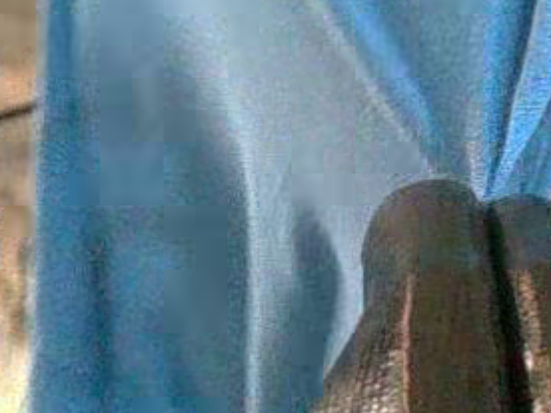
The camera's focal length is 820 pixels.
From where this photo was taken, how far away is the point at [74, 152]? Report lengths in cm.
Roughly 28.5cm.
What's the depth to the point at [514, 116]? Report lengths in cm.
Looks like 9.9cm.
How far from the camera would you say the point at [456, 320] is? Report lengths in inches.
Roughly 2.6in.
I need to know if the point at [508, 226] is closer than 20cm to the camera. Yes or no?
yes
